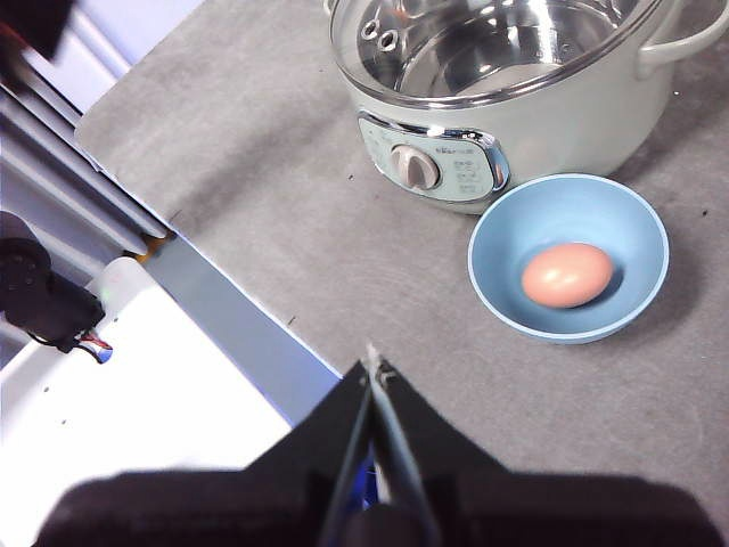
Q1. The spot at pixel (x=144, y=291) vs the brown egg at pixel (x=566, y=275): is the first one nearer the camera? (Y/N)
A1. N

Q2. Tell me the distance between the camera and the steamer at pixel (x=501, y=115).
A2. 31.2 centimetres

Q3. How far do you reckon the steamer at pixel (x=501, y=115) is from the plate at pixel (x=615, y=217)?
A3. 11.3 centimetres

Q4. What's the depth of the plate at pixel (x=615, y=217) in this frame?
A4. 35.4 centimetres

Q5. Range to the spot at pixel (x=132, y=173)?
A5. 63.4 centimetres

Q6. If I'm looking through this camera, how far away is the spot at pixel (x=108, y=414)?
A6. 47.6 centimetres

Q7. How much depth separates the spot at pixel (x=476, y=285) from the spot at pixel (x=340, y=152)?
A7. 18.8 centimetres

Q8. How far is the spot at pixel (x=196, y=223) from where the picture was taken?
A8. 54.9 centimetres

